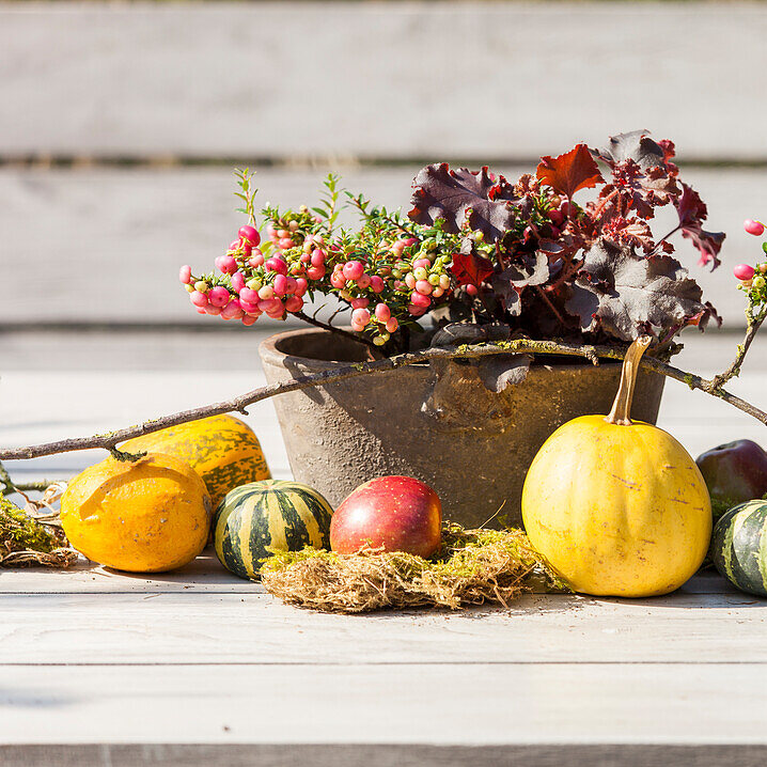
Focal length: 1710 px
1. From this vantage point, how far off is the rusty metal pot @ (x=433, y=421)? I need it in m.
Around 1.167 m.
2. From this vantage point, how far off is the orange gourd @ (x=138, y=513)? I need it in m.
Around 1.121 m.
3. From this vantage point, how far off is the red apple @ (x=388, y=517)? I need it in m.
Around 1.110 m.
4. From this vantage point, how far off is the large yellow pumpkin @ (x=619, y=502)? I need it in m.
Around 1.074 m.
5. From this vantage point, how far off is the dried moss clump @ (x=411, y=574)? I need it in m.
Around 1.096 m.
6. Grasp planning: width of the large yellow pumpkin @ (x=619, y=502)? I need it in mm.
Around 114 mm, I'd say.
